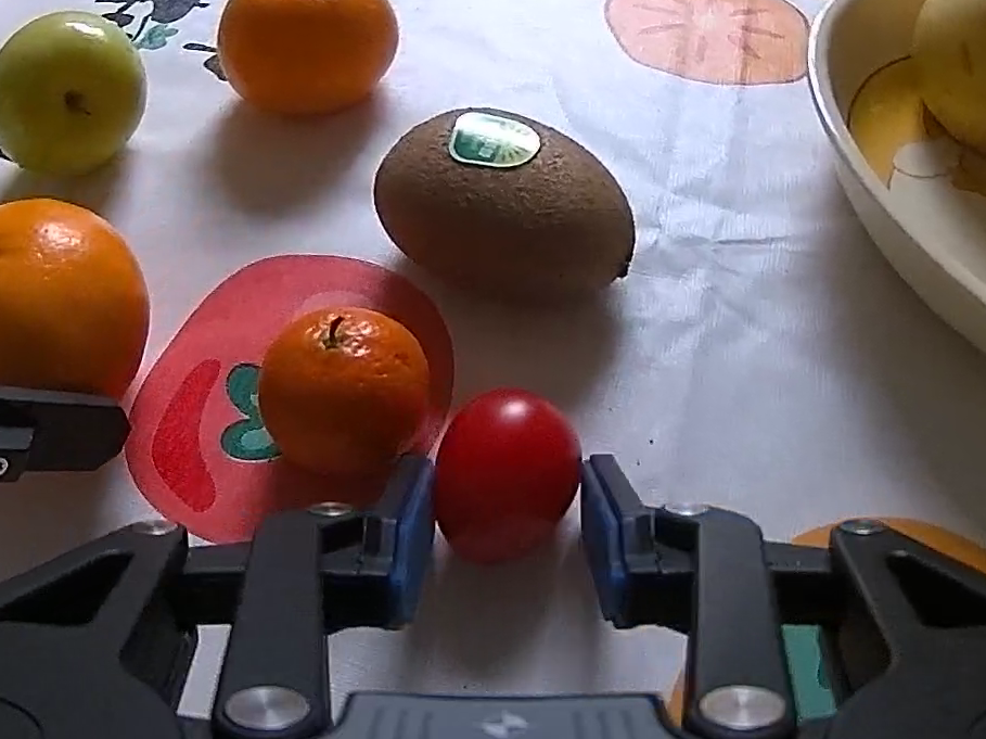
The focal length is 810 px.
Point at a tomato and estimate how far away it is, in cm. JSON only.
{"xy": [507, 479], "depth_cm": 12.9}
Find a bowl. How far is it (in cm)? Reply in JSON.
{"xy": [870, 177], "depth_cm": 18.2}
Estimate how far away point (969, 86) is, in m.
0.212
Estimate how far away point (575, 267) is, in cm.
18.5
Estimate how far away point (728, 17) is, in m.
0.291
